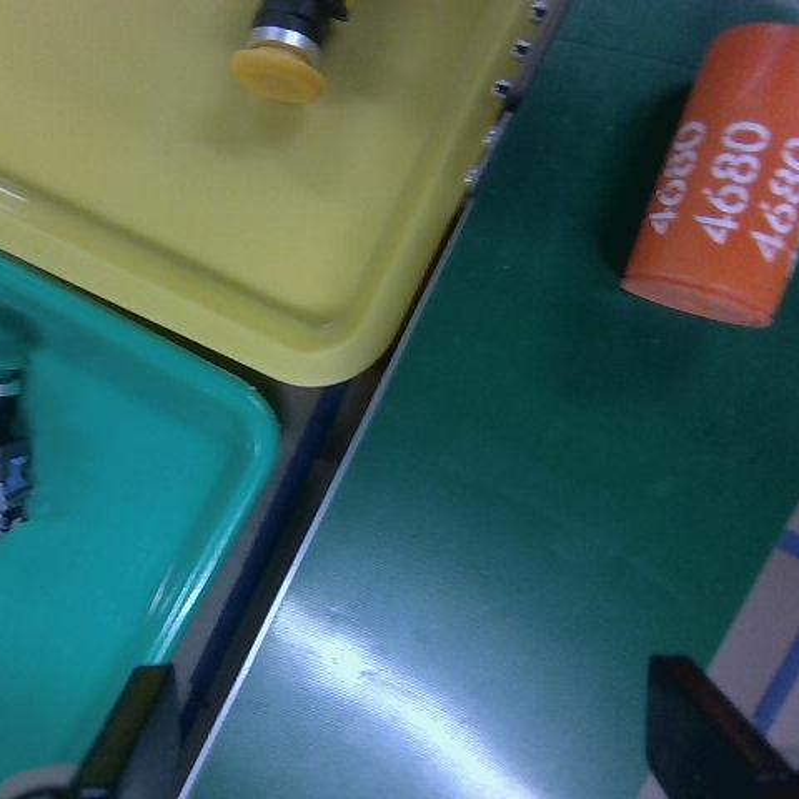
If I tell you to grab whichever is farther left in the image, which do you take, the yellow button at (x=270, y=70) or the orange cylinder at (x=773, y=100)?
the yellow button
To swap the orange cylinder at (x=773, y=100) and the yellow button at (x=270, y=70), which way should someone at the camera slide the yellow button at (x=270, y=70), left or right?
right
